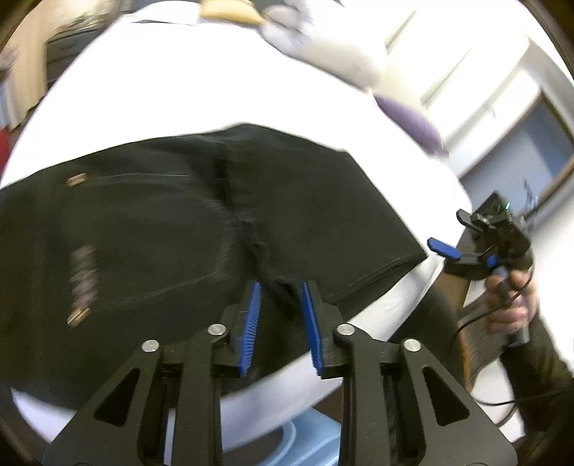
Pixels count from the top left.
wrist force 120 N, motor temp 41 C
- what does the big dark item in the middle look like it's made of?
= Soft fabric
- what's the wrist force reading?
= The wrist force reads 120 N.
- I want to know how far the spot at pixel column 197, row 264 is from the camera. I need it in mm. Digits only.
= 162
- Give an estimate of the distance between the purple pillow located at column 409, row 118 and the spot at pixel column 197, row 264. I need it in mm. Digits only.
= 1153
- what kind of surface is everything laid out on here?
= A broad white surface that looks like a bed.
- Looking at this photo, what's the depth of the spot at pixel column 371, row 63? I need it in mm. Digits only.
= 853
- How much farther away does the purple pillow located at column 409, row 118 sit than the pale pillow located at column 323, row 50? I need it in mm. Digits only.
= 122
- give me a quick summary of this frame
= A two-jawed gripper with blue tips hovers over black fabric on a white surface, with blurry pillow-like shapes behind and a hand holding another blue-tipped gripper at the right.
